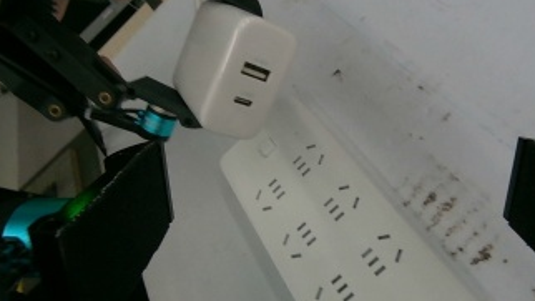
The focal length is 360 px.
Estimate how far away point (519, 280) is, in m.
0.203
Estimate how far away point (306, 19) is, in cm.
36.5
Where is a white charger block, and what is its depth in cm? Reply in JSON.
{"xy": [236, 55], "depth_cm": 13.2}
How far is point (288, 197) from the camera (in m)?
0.262
